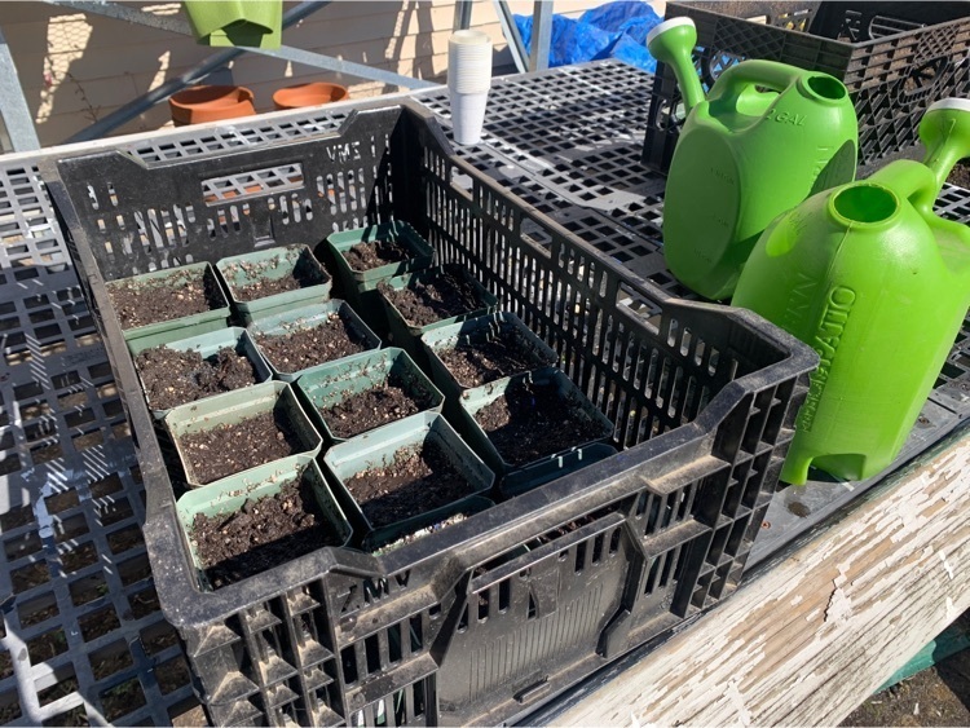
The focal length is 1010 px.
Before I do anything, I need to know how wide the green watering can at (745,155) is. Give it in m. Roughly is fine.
About 0.2 m.
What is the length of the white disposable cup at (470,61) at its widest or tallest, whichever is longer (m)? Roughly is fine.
About 0.1 m.
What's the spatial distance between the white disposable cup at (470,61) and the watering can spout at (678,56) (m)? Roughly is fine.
About 0.3 m.
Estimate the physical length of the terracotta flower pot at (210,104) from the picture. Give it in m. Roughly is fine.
About 0.2 m.
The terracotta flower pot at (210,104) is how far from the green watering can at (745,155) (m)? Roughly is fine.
About 1.5 m.
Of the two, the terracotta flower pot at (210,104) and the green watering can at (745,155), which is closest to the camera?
The green watering can.
